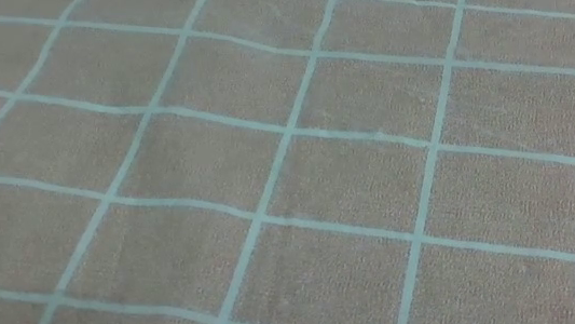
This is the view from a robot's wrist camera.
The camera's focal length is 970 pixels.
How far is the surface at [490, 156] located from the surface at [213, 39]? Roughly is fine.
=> 11 cm
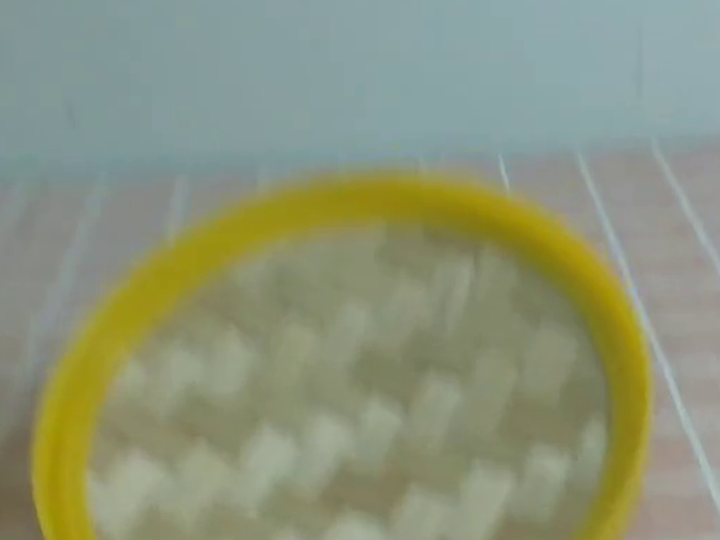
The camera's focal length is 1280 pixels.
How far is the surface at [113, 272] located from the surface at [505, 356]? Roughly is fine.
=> 28 cm
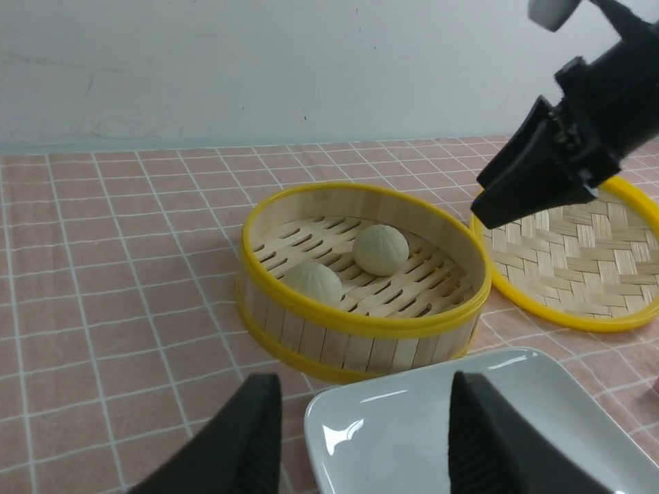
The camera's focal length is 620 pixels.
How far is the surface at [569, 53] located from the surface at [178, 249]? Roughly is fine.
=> 71 cm
